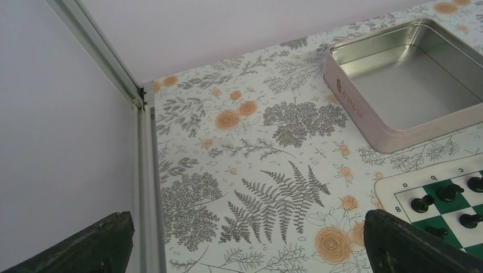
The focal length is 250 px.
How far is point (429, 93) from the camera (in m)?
0.384
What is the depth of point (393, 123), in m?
0.364
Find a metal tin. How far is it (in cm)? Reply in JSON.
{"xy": [403, 75], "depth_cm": 41.2}
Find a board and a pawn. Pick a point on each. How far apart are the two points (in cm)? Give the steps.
Board: pixel (405, 187), depth ~ 31.2 cm
Pawn: pixel (420, 203), depth ~ 29.0 cm
Difference in the image plane ~ 1.5 cm
Depth difference = 31.2 - 29.0 = 2.2 cm
Straight-line distance = sqrt(difference in the image plane**2 + depth difference**2) = sqrt(1.5**2 + 2.2**2) = 2.7 cm
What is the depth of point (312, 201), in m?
0.320
